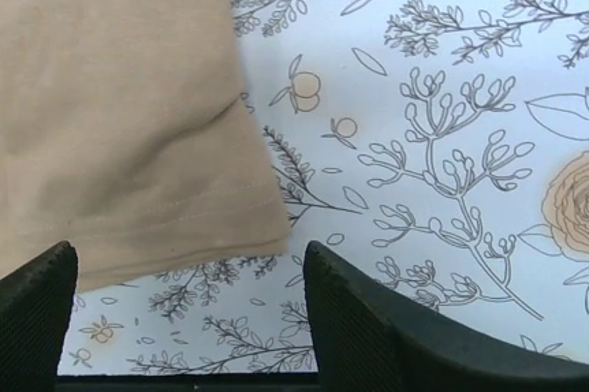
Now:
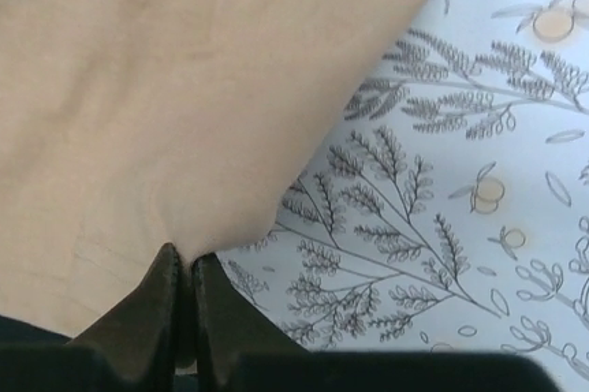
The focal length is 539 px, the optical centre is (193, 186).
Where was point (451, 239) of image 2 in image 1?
[287, 149]
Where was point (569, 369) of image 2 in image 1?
[441, 243]
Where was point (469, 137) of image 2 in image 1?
[266, 34]
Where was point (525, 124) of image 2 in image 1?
[315, 4]
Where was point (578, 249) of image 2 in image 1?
[408, 117]
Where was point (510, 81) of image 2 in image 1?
out of view
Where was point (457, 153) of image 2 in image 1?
[260, 56]
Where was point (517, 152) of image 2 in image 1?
[318, 35]
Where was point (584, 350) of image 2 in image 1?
[447, 219]
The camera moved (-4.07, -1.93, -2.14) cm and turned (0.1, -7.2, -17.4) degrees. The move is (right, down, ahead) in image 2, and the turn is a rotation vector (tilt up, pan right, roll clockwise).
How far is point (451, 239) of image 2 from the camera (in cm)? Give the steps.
Match in image 1: (287, 149)
Lens distortion: small
Corrected for the turn = (287, 149) rotated by (-0.1, 7.2, 17.4) degrees = (365, 190)
Disparity in x = 365 − 451 = -86 px
Pixels from centre = 365 − 193 = 172 px
Depth = (focal length × move right − pixels from centre × move ahead) ÷ disparity = (539 × (-4.07) − 172 × (-2.14)) ÷ (-86) = (-2193.73 − (-368.08)) ÷ (-86) = -1825.65 ÷ (-86) = 21.2 cm
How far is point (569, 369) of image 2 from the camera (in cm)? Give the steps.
Match in image 1: (441, 243)
Lens distortion: too large to triangulate
Depth ≈ 20.0 cm
